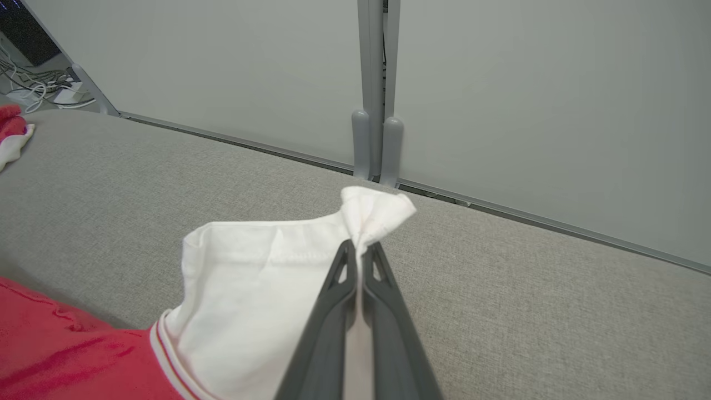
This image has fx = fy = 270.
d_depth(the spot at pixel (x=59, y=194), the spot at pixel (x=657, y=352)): 14cm.
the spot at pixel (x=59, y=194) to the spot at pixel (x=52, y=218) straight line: 4cm.
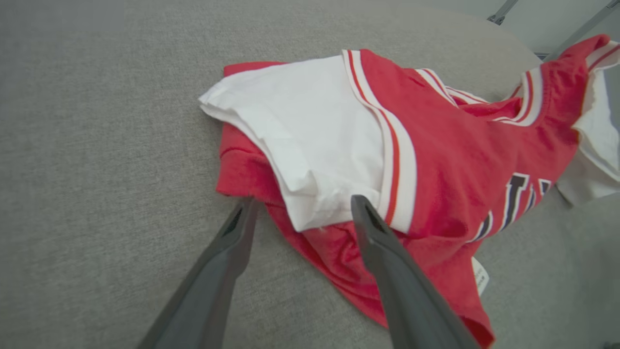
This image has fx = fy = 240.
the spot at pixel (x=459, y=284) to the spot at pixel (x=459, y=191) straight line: 5cm.
